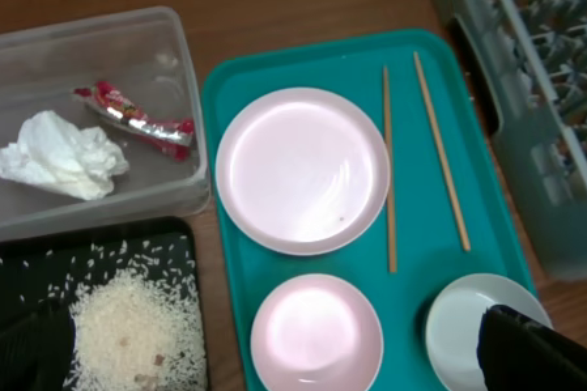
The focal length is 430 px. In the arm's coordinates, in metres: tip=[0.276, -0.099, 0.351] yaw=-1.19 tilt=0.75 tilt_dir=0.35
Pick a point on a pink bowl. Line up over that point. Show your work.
Pink bowl: pixel (317, 332)
Where the gripper would land: (267, 304)
Offset right in the image ~ 0.049 m
Offset up in the image ~ -0.027 m
Image right, in the arm's axes = (cos(yaw), sin(yaw)) = (cos(-1.19), sin(-1.19)) = (0.372, -0.928)
Image up, in the arm's axes = (-sin(yaw), cos(yaw)) = (0.928, 0.372)
Move = offset right * image right + offset up * image up = 0.049 * (0.372, -0.928) + (-0.027) * (0.928, 0.372) = (-0.007, -0.056) m
Target = tip + move = (0.276, -0.099) + (-0.007, -0.056) = (0.269, -0.155) m
Distance to move = sqrt((-0.007)**2 + (-0.056)**2) = 0.056 m
Lined up before moving (within 0.02 m)? 0.056 >= 0.02, so no
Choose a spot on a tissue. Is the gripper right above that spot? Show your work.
Tissue: pixel (63, 158)
Where the gripper would land: (267, 304)
Offset right in the image ~ -0.210 m
Offset up in the image ~ 0.139 m
Image right, in the arm's axes = (cos(yaw), sin(yaw)) = (cos(-1.19), sin(-1.19)) = (0.372, -0.928)
Image up, in the arm's axes = (-sin(yaw), cos(yaw)) = (0.928, 0.372)
Move = offset right * image right + offset up * image up = -0.210 * (0.372, -0.928) + 0.139 * (0.928, 0.372) = (0.051, 0.247) m
Target = tip + move = (0.276, -0.099) + (0.051, 0.247) = (0.327, 0.148) m
Distance to move = sqrt(0.051**2 + 0.247**2) = 0.252 m
Lined up (within 0.02 m)? 0.252 >= 0.02, so no
